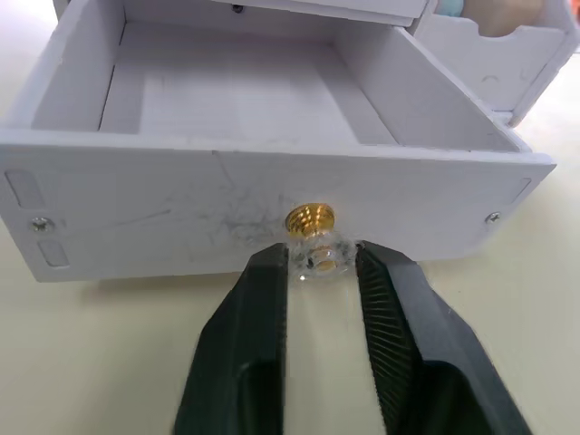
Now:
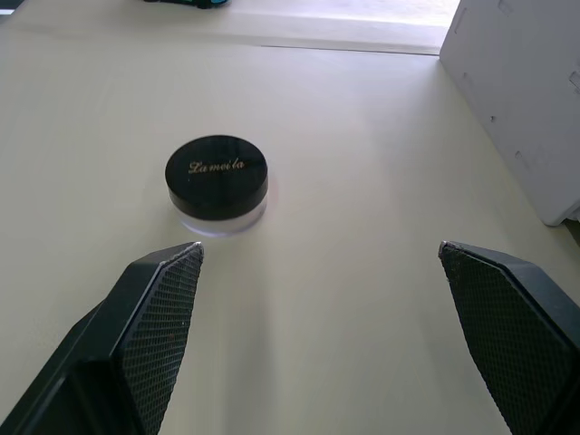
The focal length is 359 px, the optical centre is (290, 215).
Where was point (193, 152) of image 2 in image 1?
out of view
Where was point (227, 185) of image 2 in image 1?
out of view
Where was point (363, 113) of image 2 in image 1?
out of view
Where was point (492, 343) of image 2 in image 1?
on the gripper
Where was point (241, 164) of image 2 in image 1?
out of view
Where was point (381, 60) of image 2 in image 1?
out of view
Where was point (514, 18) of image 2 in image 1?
out of view
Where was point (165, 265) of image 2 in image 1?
on the gripper
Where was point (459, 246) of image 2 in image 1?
on the gripper
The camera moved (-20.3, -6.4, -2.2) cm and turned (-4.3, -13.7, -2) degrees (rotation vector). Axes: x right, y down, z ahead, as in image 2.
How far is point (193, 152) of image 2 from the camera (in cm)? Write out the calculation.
In image 1: out of view, so can't triangulate
Estimated depth ~ 19.2 cm
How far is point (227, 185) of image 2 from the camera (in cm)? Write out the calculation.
In image 1: out of view, so can't triangulate
Estimated depth ~ 17.9 cm
